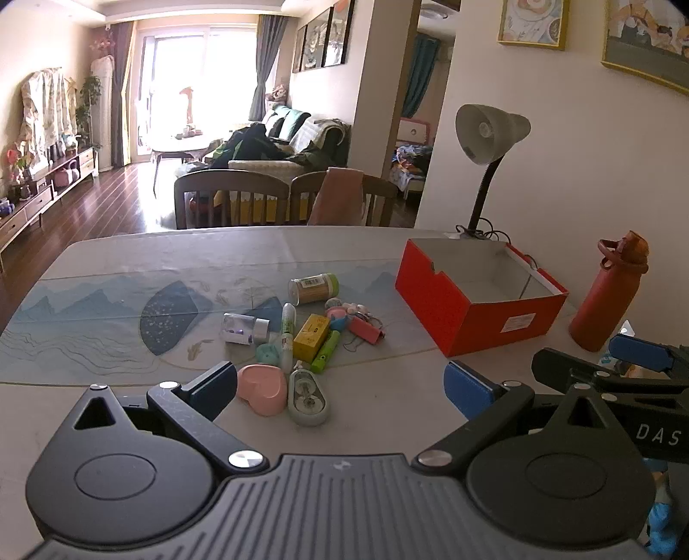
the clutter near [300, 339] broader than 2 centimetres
yes
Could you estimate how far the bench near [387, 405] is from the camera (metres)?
0.392 metres or so.
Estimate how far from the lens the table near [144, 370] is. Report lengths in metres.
0.365 metres from the camera.
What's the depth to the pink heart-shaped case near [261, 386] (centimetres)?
The depth is 35.9 centimetres.
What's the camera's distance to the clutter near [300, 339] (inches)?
I'd say 16.9 inches.
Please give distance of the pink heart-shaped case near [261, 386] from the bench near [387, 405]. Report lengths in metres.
Roughly 0.160 metres.
